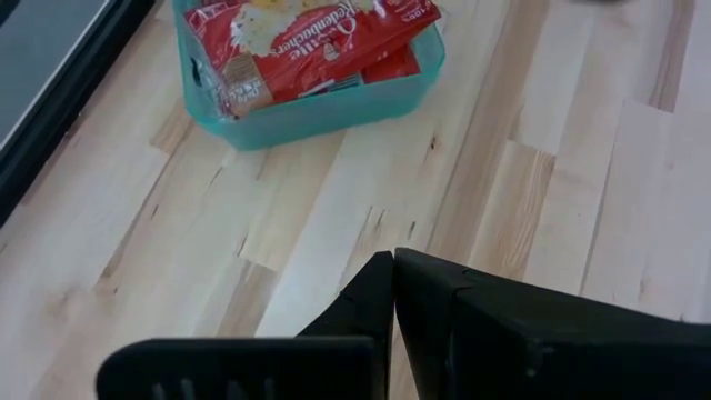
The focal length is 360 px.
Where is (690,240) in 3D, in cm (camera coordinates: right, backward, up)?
(26.6, -28.5, -3.0)

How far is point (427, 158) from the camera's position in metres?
0.308

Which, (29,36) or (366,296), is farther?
(29,36)

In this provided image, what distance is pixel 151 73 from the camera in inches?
13.07

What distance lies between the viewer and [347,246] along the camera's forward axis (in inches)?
11.29

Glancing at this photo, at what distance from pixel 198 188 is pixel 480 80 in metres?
0.268

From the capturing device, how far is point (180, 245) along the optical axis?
0.288 meters

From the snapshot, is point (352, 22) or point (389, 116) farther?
point (389, 116)

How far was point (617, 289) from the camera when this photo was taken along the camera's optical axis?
27.5cm

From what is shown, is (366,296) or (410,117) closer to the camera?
(366,296)

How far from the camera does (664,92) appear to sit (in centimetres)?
32.5

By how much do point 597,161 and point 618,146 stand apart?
2.6 centimetres

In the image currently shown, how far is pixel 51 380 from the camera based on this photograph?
260 millimetres

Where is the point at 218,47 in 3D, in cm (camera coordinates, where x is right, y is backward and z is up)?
(-10.1, -25.6, 11.2)

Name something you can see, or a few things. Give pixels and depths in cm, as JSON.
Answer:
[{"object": "basket", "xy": [332, 111], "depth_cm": 28.4}]

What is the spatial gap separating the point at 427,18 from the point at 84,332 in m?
0.347

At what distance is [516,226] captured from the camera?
0.291 meters

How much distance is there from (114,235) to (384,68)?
0.830ft
